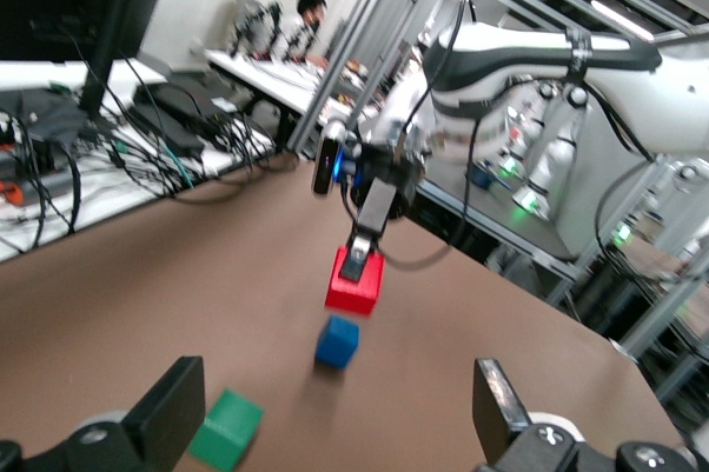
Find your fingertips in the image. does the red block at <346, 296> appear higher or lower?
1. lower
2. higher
2
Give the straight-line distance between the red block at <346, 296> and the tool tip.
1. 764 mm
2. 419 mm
2
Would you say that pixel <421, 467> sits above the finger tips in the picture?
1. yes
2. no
2
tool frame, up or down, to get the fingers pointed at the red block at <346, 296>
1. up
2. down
2
